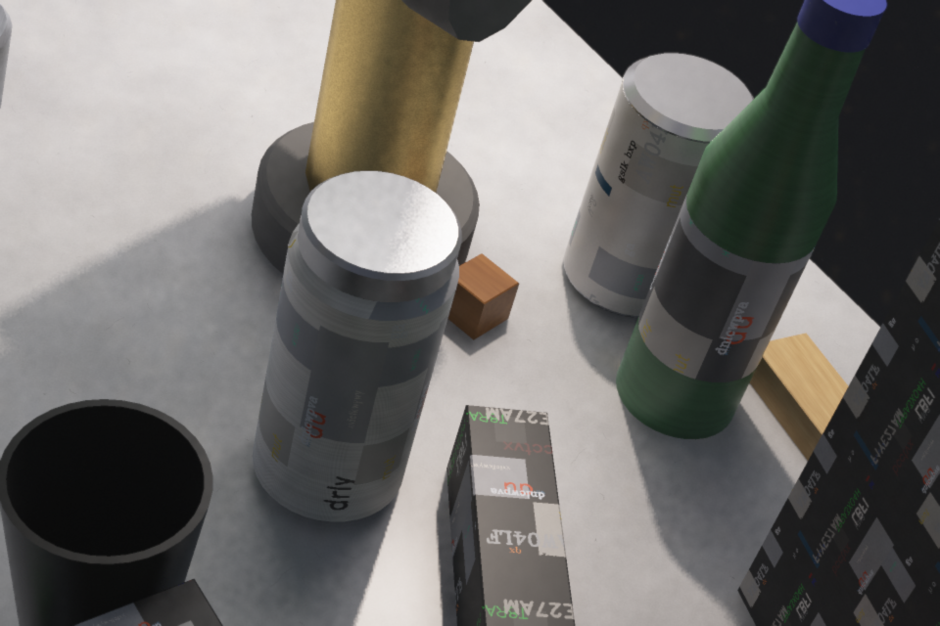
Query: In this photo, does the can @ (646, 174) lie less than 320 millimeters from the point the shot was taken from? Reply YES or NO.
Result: NO
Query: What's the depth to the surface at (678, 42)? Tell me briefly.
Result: The surface at (678, 42) sits about 2626 millimeters away.
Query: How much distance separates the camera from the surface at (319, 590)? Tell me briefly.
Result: Roughly 650 millimeters.
